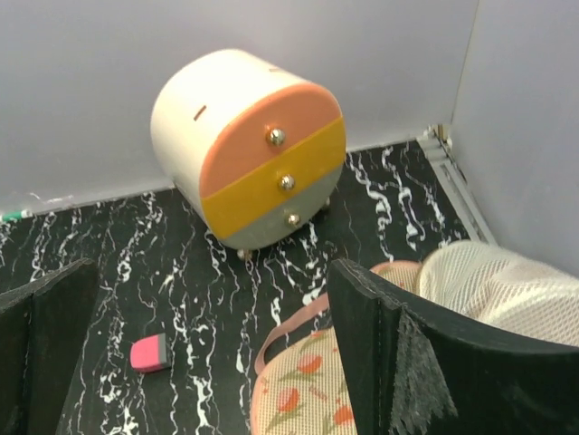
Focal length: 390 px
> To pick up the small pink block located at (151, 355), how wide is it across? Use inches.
2.2 inches, roughly.
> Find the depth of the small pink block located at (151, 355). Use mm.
Roughly 526 millimeters.
